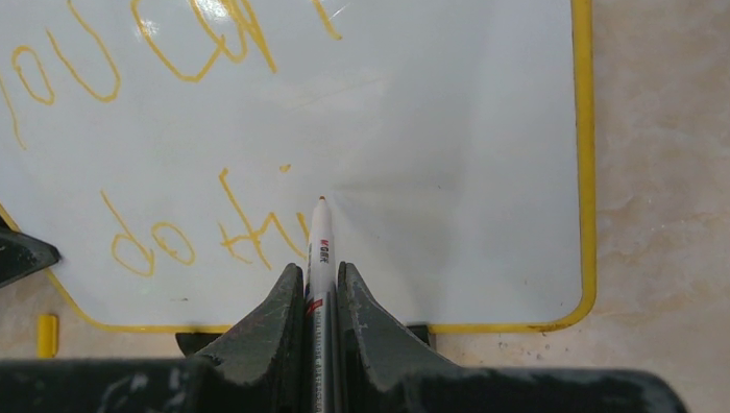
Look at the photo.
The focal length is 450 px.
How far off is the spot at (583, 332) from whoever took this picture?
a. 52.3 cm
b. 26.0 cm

b

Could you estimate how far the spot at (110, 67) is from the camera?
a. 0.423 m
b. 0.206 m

b

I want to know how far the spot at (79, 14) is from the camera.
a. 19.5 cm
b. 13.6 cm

a

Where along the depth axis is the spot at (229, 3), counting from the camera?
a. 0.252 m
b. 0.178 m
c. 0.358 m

b

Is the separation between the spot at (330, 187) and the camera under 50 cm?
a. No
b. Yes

b

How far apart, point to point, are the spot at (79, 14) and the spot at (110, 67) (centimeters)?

2.5 cm

